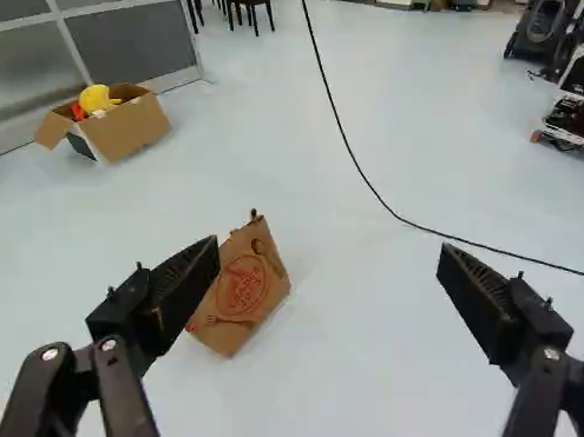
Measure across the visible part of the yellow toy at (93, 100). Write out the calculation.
True span ~ 16.8 cm
Edges: (81, 108), (108, 92)
Span in the image = sqrt((108 - 81)**2 + (108 - 92)**2) = 31 px
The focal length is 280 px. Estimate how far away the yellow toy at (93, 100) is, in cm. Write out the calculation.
Distance from the camera = focal length * true span / span in the image = 280 * 16.8 / 31 = 151.7 cm
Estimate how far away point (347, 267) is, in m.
1.220
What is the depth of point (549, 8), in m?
2.799
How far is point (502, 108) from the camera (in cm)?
238.6
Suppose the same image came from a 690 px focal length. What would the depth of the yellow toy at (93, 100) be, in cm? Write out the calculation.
Distance from the camera = focal length * true span / span in the image = 690 * 16.8 / 31 = 373.9 cm
